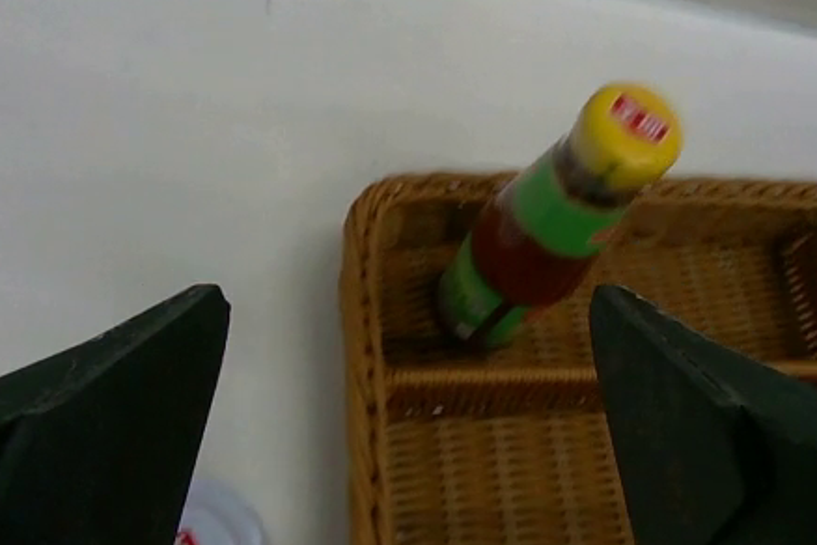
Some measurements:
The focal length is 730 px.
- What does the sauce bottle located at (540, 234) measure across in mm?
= 41
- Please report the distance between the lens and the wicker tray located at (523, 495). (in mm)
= 359
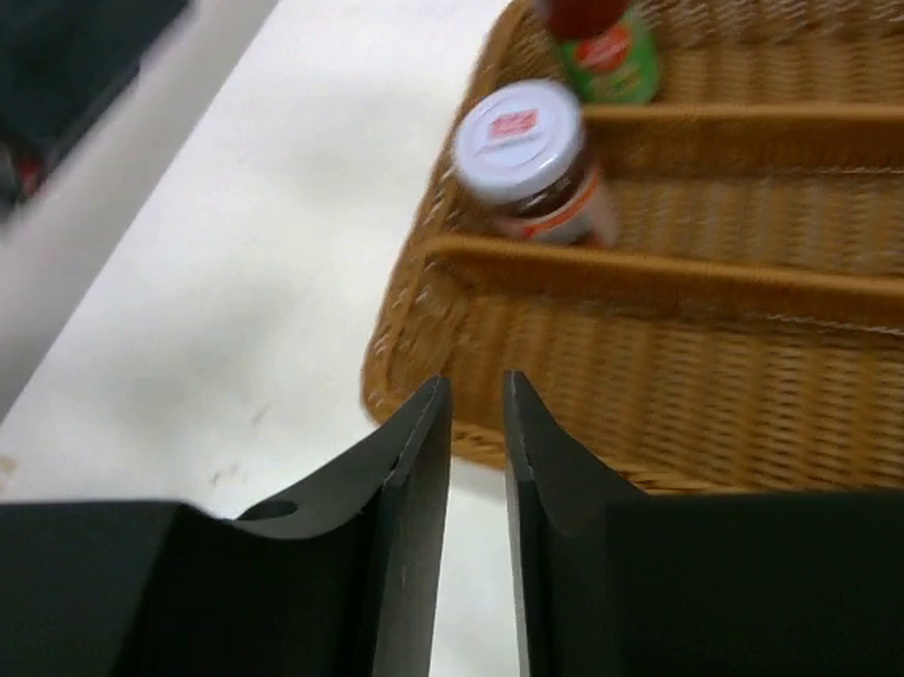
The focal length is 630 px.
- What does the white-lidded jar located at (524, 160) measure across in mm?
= 61
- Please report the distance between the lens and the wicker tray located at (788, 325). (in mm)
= 299
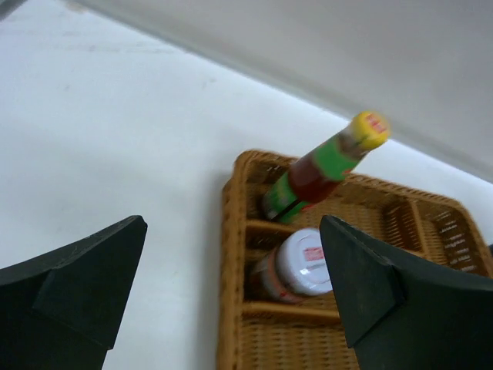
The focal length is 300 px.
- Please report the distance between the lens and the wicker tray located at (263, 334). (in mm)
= 323
